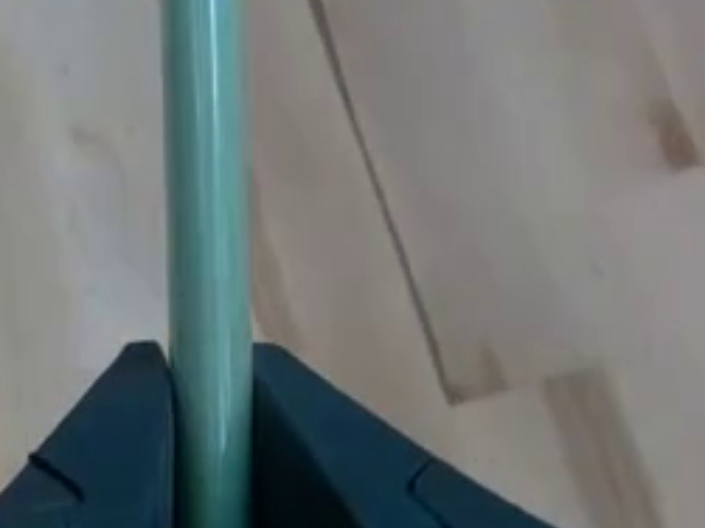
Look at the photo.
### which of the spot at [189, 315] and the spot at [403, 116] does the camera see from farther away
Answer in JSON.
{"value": "spot at [403, 116]"}

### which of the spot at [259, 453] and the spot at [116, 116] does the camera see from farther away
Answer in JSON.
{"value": "spot at [116, 116]"}

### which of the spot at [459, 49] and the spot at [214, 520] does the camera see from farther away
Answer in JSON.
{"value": "spot at [459, 49]"}

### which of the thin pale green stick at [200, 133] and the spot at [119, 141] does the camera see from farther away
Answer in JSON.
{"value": "spot at [119, 141]"}

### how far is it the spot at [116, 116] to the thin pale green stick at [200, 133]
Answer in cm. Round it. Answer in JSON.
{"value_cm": 18}

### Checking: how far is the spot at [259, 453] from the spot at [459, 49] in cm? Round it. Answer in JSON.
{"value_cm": 21}

